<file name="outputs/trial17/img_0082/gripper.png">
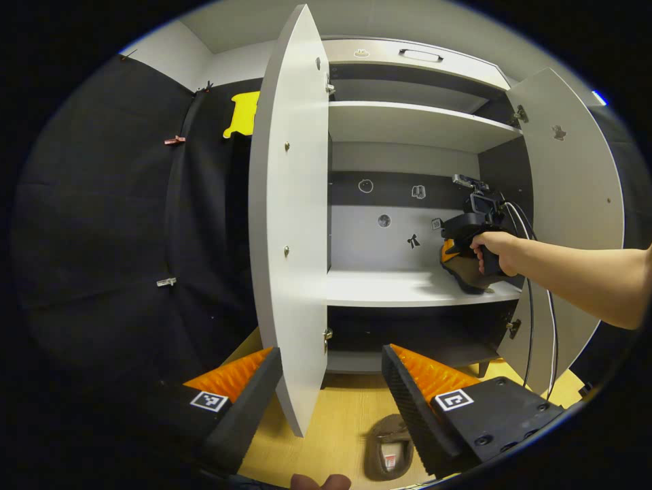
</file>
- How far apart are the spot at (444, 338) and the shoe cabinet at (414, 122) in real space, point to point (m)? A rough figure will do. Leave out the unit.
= 0.69
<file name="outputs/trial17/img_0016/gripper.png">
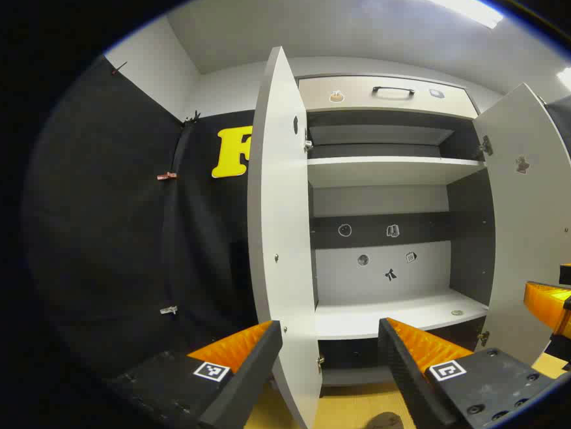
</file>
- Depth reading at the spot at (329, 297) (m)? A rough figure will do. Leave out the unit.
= 0.69
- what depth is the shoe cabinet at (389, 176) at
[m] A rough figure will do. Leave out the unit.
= 0.57
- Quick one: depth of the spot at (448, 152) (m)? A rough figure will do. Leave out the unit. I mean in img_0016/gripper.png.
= 0.56
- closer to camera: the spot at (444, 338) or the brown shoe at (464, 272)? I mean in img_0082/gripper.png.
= brown shoe at (464, 272)
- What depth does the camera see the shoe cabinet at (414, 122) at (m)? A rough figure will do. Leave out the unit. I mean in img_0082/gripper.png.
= 0.44
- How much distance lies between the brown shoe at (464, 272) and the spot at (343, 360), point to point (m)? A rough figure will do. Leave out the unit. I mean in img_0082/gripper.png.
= 0.38
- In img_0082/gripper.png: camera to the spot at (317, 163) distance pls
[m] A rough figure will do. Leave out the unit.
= 0.30
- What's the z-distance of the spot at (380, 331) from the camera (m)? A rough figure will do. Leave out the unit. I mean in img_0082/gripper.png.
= 0.61
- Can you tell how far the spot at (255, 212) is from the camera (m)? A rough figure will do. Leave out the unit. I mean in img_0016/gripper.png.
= 0.20
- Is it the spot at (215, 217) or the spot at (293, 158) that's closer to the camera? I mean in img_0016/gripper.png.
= spot at (293, 158)
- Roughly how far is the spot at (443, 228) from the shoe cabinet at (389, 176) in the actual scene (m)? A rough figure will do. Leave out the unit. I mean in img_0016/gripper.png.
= 0.34
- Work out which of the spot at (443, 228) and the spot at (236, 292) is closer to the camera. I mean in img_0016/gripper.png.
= spot at (443, 228)
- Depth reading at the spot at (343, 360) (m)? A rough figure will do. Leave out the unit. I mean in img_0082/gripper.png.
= 0.48
